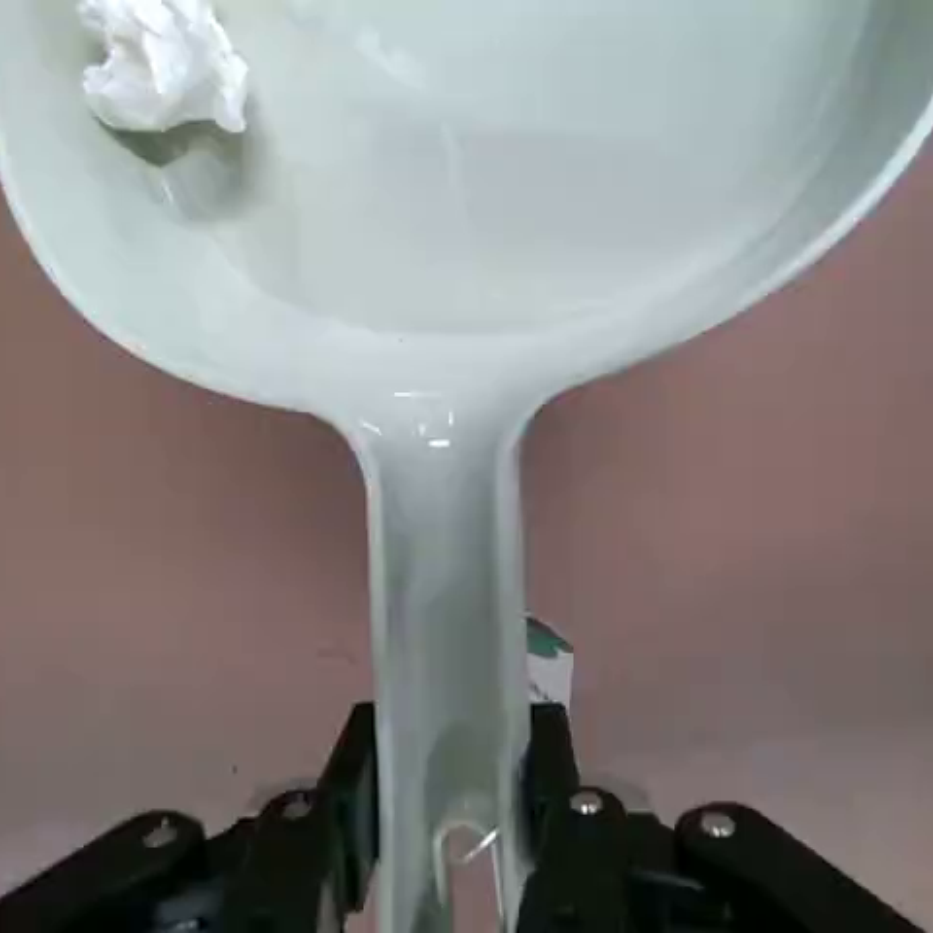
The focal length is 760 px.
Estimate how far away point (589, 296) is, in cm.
18.7
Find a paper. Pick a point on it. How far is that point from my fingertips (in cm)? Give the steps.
Where the fingertips would meet: pixel (464, 733), depth ~ 15.6 cm
Paper: pixel (162, 61), depth ~ 18.6 cm
Ahead = object depth - fingertip depth = 18.6 - 15.6 = 3.0 cm
Right of the fingertips ~ -7.7 cm
Down from the fingertips ~ -15.7 cm
Total distance = sqrt(ahead**2 + right**2 + down**2) = sqrt(3.0**2 + (-7.7)**2 + (-15.7)**2) = 17.7 cm
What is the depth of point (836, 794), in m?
0.44
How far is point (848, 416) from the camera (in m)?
0.40
